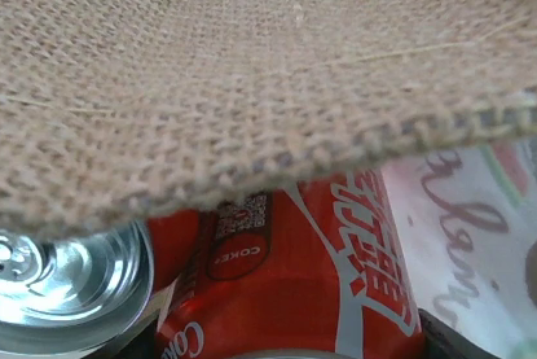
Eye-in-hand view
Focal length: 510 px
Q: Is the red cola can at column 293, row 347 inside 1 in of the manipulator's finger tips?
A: Nope.
